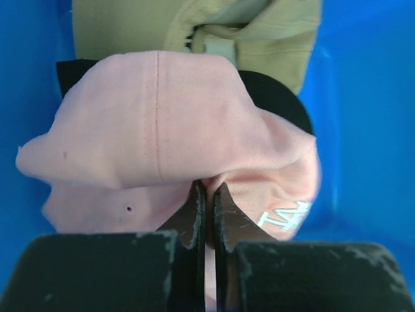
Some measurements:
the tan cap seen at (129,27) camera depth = 7.9 in.
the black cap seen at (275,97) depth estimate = 9.0 in.
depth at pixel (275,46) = 10.1 in.
